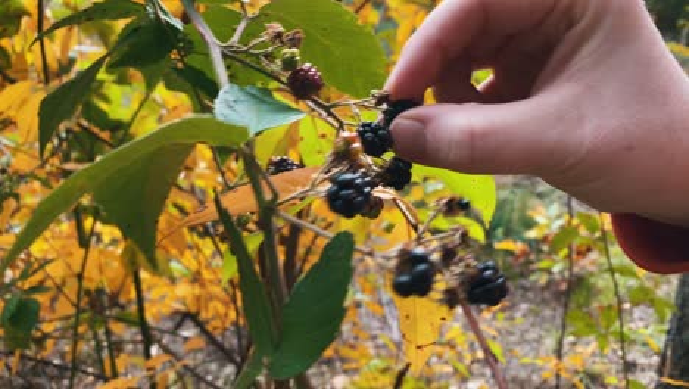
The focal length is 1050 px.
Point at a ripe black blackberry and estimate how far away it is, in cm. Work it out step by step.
Location: (415, 274)
Edges: (405, 296), (424, 251)
Apparent size = √((424 − 405)² + (296 − 251)²) = 49 px
Physical size ≈ 1.6 cm
Depth = focal length × physical size ÷ apparent size = 1050 × 1.6 ÷ 49 = 34.3 cm
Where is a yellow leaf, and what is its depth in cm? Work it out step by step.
Location: (246, 196)
Edges: (164, 236), (320, 168)
Apparent size = √((320 − 164)² + (236 − 168)²) = 170 px
Physical size ≈ 6.7 cm
Depth = focal length × physical size ÷ apparent size = 1050 × 6.7 ÷ 170 = 41.4 cm
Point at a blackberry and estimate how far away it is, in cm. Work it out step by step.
Location: (351, 193)
Edges: (330, 207), (373, 181)
Apparent size = √((373 − 330)² + (207 − 181)²) = 50 px
Physical size ≈ 1.7 cm
Depth = focal length × physical size ÷ apparent size = 1050 × 1.7 ÷ 50 = 35.7 cm
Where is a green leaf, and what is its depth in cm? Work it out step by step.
Location: (251, 289)
Edges: (218, 196), (270, 354)
Apparent size = √((270 − 218)² + (354 − 196)²) = 166 px
Physical size ≈ 5.4 cm
Depth = focal length × physical size ÷ apparent size = 1050 × 5.4 ÷ 166 = 34.2 cm
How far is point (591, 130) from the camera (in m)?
0.443
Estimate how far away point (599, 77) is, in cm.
44.6
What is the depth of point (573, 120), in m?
0.437
